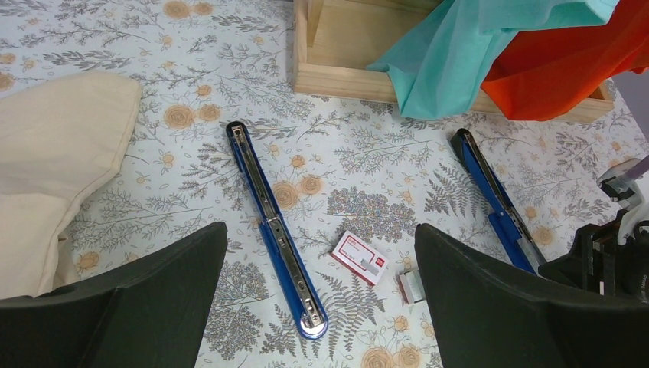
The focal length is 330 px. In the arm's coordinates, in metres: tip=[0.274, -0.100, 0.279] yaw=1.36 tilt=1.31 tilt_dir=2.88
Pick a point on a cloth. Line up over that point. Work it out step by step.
Cloth: at (438, 61)
Spot straight below the gripper: (276, 295)
Error right in the picture ≈ 0.188 m
Error up in the picture ≈ 0.296 m
Picture right, in the arm's axes = (cos(yaw), sin(yaw)) = (cos(1.36), sin(1.36)) = (0.209, 0.978)
Picture up, in the arm's axes = (-sin(yaw), cos(yaw)) = (-0.978, 0.209)
Move = error right × picture right + error up × picture up = 0.188 × (0.209, 0.978) + 0.296 × (-0.978, 0.209) = (-0.250, 0.246) m
New position = tip + move = (0.274, -0.100) + (-0.250, 0.246) = (0.024, 0.146) m
Length of the move = √((-0.250)² + 0.246²) = 0.351 m
Lined up before moving (within 0.02 m)? 0.351 ≥ 0.02, so no
